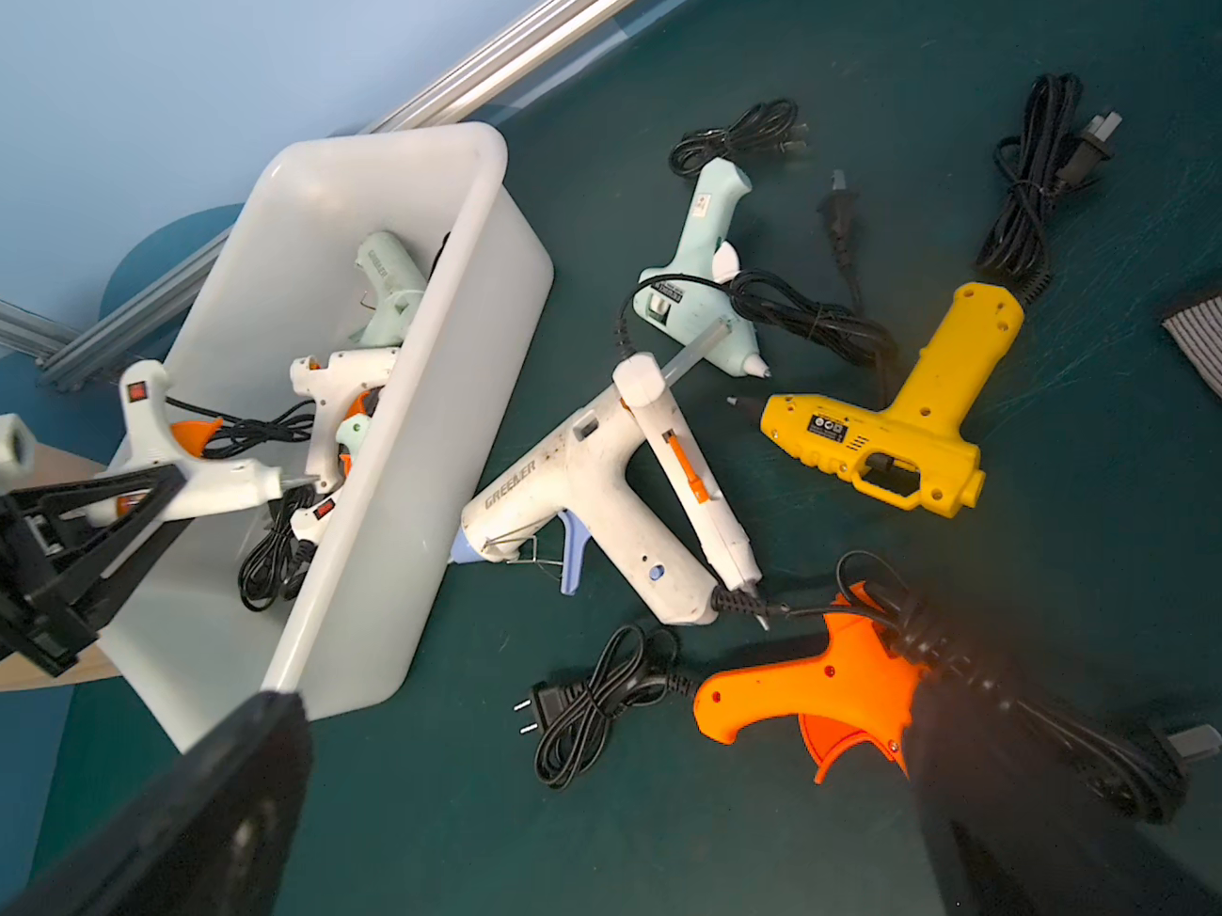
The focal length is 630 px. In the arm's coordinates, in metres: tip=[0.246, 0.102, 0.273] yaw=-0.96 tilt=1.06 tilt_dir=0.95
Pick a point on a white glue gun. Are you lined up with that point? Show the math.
White glue gun: at (223, 481)
Going straight down, the gripper lands at: (878, 745)
Offset right in the picture ≈ -0.331 m
Offset up in the picture ≈ 0.129 m
Picture right, in the arm's axes = (cos(yaw), sin(yaw)) = (cos(-0.96), sin(-0.96)) = (0.574, -0.819)
Picture up, in the arm's axes = (-sin(yaw), cos(yaw)) = (0.819, 0.574)
Move = offset right * picture right + offset up * picture up = -0.331 * (0.574, -0.819) + 0.129 * (0.819, 0.574) = (-0.084, 0.345) m
New position = tip + move = (0.246, 0.102) + (-0.084, 0.345) = (0.162, 0.447) m
Distance to move = sqrt((-0.084)^2 + 0.345^2) = 0.355 m
Lined up (within 0.02 m)? 0.355 >= 0.02, so no
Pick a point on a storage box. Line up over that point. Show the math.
Storage box: at (441, 388)
Going straight down, the gripper lands at: (878, 745)
Offset right in the picture ≈ -0.221 m
Offset up in the picture ≈ 0.190 m
Picture right, in the arm's axes = (cos(yaw), sin(yaw)) = (cos(-0.96), sin(-0.96)) = (0.574, -0.819)
Picture up, in the arm's axes = (-sin(yaw), cos(yaw)) = (0.819, 0.574)
Move = offset right * picture right + offset up * picture up = -0.221 * (0.574, -0.819) + 0.190 * (0.819, 0.574) = (0.029, 0.290) m
New position = tip + move = (0.246, 0.102) + (0.029, 0.290) = (0.275, 0.392) m
Distance to move = sqrt(0.029^2 + 0.290^2) = 0.291 m
Lined up before the move (within 0.02 m)? 0.291 >= 0.02, so no
